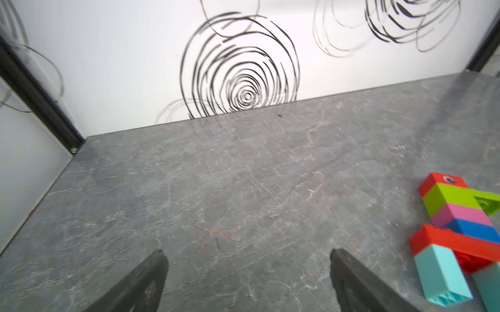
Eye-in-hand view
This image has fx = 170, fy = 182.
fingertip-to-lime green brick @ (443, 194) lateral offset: Right 23.8 cm
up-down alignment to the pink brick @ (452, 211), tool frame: Down 5.3 cm
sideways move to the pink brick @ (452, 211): Right 23.1 cm
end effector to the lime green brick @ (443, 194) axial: 10.8 cm
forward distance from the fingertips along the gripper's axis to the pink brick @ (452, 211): 8.8 cm
